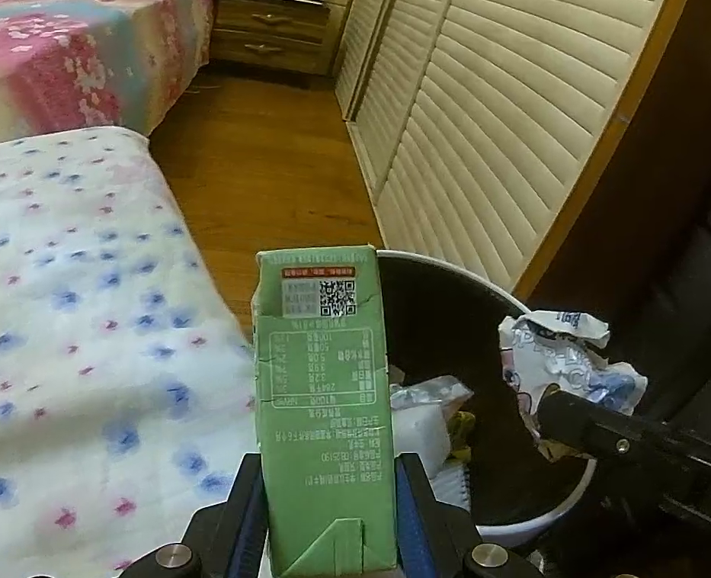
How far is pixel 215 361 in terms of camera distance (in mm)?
186

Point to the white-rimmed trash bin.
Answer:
(564, 500)

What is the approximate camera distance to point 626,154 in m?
0.509

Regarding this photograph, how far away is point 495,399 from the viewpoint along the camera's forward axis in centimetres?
28.2

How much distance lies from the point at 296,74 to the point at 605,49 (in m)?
1.907

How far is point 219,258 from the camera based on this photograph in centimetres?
101.7

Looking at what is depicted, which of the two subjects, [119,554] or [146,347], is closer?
[119,554]

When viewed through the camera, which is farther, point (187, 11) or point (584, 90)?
point (187, 11)

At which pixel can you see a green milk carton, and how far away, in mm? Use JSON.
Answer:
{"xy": [321, 406], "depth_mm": 107}

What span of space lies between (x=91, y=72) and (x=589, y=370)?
0.832 metres

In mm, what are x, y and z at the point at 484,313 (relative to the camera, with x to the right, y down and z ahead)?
(81, 14, 294)

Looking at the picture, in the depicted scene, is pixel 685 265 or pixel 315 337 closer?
pixel 315 337

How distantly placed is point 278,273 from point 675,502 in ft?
0.466

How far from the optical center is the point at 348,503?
3.94 inches

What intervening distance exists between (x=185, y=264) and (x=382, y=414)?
158mm

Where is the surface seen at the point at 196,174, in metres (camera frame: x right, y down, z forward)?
(-0.441, -0.333, 1.278)

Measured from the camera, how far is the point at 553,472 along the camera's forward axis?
23.1 cm

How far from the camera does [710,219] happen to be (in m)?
0.501

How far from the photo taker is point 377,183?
1442 mm
